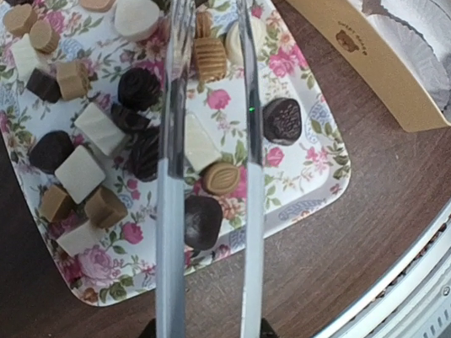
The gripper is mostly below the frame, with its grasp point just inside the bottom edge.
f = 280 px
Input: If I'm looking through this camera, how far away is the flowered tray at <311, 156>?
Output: 19.0 centimetres
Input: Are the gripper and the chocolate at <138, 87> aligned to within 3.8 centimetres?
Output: no
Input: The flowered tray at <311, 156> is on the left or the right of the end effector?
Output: right
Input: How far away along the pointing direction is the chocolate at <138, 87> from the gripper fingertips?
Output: 11.1 centimetres
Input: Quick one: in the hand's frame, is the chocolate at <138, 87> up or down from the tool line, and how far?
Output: up 7.4 centimetres
